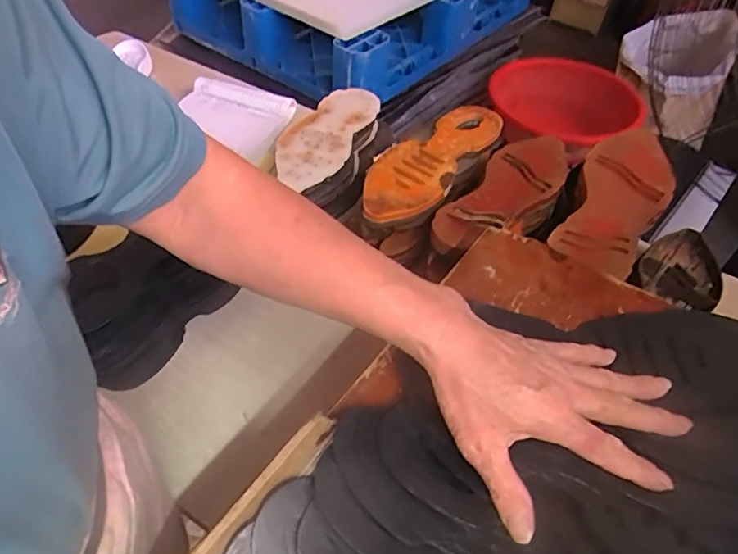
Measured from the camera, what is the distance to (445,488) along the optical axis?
13.58 inches

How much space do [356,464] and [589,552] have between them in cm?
14.9

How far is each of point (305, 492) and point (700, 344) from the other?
0.332m

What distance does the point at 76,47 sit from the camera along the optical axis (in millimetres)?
268

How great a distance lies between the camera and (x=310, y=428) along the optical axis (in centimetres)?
37.0

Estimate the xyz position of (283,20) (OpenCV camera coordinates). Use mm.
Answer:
(-185, -553, 1143)

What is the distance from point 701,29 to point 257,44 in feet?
4.300

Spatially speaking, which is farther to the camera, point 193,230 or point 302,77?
point 302,77

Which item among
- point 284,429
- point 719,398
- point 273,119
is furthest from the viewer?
point 273,119

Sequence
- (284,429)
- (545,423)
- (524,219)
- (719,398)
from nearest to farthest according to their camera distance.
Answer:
(545,423), (719,398), (284,429), (524,219)

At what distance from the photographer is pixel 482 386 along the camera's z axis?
0.335 metres

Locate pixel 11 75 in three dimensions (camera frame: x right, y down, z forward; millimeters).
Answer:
(-159, -90, 233)

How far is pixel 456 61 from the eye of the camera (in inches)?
52.65

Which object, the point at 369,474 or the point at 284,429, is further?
the point at 284,429

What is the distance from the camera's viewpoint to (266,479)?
34.7 cm

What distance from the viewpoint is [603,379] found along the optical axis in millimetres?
377

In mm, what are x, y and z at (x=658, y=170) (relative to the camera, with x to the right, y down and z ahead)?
(368, -135, 682)

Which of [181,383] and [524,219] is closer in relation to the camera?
[181,383]

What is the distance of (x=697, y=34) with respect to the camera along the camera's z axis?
1624mm

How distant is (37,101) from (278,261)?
0.162 metres

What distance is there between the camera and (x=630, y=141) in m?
0.736

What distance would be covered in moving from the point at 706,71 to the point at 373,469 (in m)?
1.428

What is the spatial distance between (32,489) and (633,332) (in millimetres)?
427
